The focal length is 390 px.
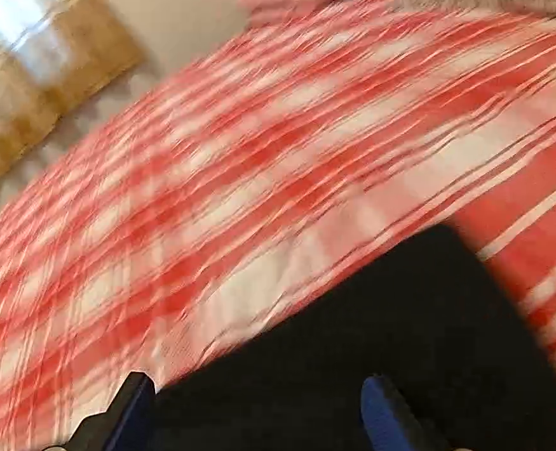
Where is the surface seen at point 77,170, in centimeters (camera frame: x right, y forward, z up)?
(-50.0, 88.8, 15.2)

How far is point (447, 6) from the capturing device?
0.50m

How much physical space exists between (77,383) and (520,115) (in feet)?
1.21

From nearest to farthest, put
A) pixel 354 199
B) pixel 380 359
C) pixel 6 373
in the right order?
pixel 380 359, pixel 354 199, pixel 6 373

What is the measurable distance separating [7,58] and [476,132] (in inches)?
90.36

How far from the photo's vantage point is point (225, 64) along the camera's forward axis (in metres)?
0.92

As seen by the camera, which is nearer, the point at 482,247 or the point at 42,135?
the point at 482,247

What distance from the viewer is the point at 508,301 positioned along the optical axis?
125 mm

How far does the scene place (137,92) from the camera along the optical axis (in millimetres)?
2017

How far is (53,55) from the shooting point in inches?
67.90

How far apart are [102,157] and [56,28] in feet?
4.87

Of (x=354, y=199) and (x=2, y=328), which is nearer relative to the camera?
(x=354, y=199)

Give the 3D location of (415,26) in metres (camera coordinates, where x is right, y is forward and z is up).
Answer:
(0.212, 0.522, 0.313)

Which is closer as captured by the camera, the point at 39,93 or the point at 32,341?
the point at 32,341

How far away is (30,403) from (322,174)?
1.030 feet

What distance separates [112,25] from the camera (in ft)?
5.79

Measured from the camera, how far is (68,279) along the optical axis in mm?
408

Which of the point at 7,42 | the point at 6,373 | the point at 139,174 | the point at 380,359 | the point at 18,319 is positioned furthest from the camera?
the point at 7,42

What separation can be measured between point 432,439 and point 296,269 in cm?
13.7

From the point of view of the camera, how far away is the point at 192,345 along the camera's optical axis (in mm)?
204

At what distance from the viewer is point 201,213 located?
1.194 ft

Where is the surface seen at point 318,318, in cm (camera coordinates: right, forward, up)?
(1.8, 16.7, -4.0)

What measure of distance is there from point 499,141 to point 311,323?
6.16 inches
